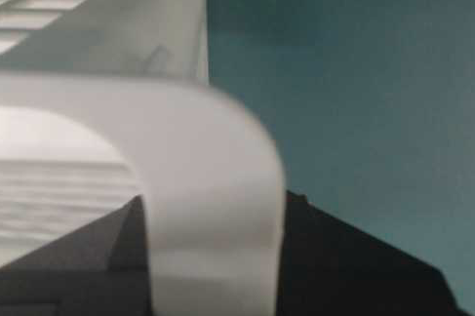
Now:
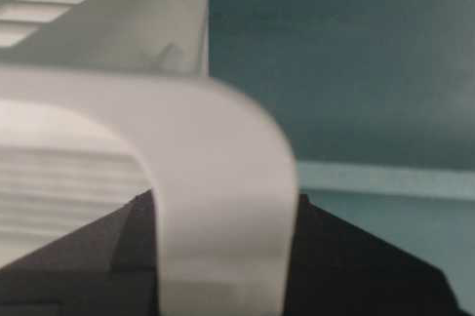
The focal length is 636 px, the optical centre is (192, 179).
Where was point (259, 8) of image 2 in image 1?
hidden
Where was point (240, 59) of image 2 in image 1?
hidden
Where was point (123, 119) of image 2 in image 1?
moved
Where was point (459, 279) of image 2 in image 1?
out of view
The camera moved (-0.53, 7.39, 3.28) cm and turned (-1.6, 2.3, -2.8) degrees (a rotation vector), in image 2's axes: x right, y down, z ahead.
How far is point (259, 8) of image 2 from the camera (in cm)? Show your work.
Match in image 1: hidden, so can't triangulate
Depth ≈ 19.7 cm
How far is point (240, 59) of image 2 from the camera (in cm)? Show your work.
Match in image 1: hidden, so can't triangulate
Depth ≈ 20.7 cm
